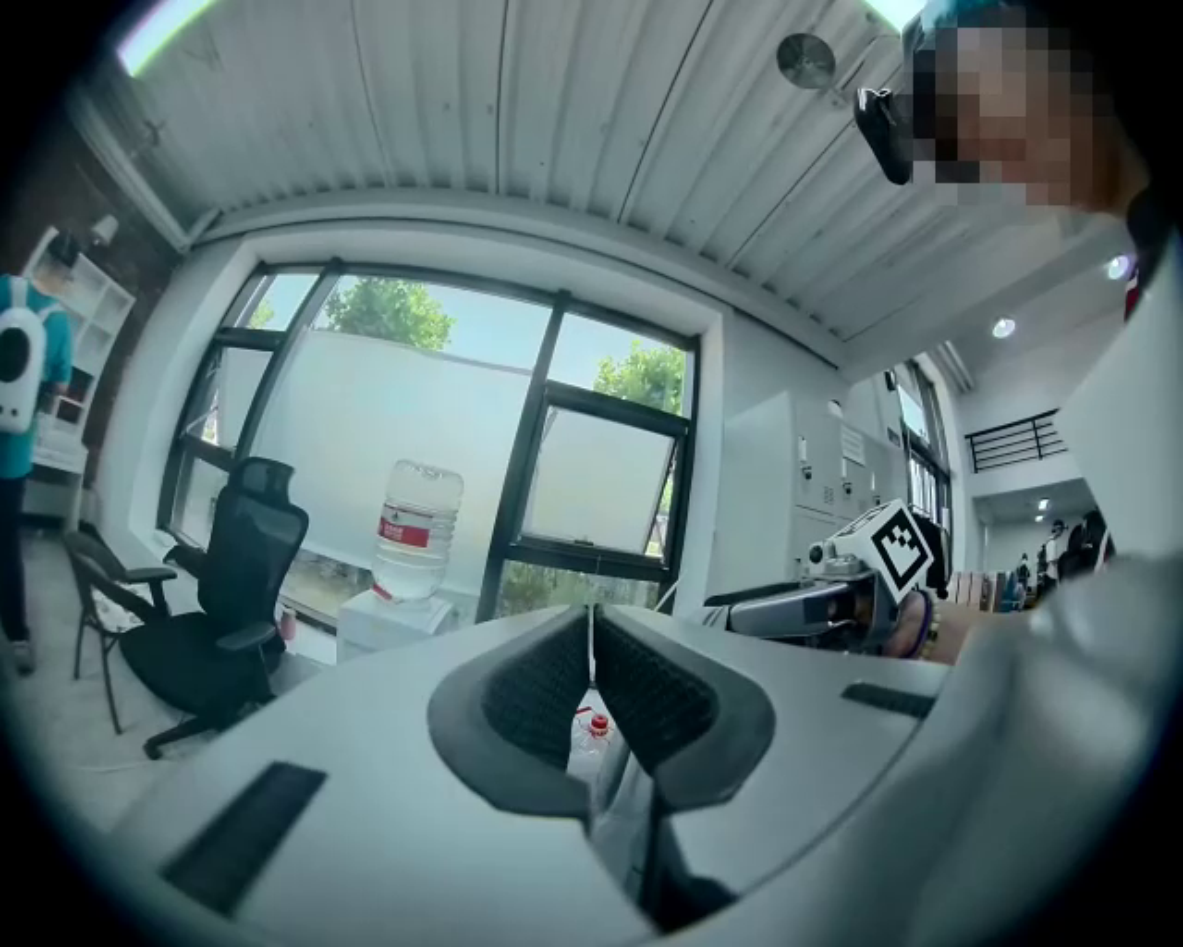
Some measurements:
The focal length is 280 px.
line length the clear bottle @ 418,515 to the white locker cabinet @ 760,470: 128 cm
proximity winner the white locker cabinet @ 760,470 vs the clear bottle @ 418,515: The clear bottle
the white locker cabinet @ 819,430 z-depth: 100 cm
